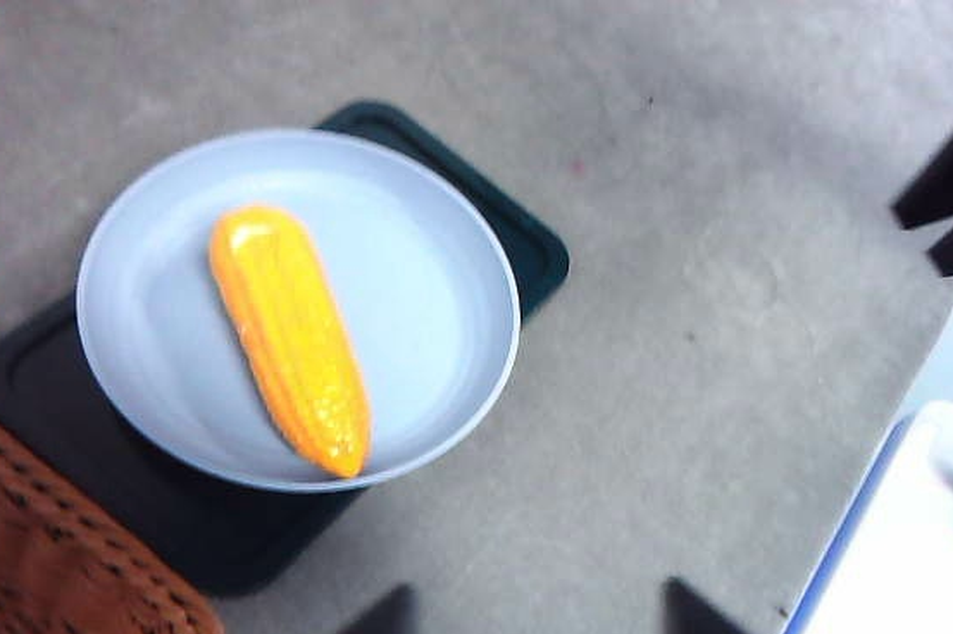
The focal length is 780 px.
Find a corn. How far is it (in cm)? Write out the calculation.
Position in the image: (290, 362)
Endpoints: (247, 361), (344, 324)
Apparent size = √((344 - 247)² + (361 - 324)²) = 104 px
Real size ≈ 4.7 cm
Depth = focal length × real size / apparent size = 780 × 4.7 / 104 = 35.2 cm
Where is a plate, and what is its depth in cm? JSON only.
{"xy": [152, 369], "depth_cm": 36.1}
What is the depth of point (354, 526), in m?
0.369
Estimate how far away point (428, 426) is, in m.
0.388
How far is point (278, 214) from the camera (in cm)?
38.8
